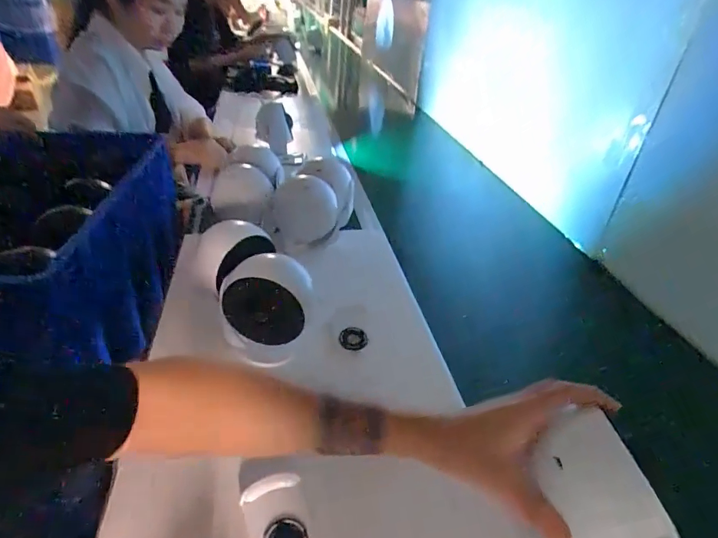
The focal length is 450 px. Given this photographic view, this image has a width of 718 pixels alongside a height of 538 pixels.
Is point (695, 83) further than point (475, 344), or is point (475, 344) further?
point (475, 344)

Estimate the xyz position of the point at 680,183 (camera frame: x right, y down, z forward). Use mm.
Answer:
(634, -169, 881)

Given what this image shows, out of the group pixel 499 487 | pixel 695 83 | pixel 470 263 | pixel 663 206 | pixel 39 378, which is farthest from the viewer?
pixel 470 263

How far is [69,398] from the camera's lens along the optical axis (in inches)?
12.43

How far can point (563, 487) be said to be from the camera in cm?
33.2

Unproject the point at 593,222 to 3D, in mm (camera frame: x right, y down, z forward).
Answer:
(517, -102, 986)

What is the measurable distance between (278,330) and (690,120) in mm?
822

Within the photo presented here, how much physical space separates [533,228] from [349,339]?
78.7 centimetres

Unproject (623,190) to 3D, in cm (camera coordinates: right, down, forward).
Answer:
(53.9, -16.0, 91.0)

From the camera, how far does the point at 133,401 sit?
329mm

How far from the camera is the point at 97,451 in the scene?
32.7cm

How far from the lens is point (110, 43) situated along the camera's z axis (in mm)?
838

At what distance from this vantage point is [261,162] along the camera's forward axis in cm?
87.3

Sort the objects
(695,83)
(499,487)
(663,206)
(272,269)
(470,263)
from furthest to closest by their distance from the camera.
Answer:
(470,263)
(663,206)
(695,83)
(272,269)
(499,487)

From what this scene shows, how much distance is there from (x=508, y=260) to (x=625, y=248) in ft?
1.076

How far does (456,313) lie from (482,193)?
0.376m

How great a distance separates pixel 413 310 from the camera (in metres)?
0.808

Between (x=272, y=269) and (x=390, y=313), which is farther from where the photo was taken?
(x=390, y=313)

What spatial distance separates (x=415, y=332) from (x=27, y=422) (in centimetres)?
61.9

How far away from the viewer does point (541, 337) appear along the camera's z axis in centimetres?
117.3

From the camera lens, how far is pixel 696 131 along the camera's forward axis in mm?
824

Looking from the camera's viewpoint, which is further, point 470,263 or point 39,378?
point 470,263

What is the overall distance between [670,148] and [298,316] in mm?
784
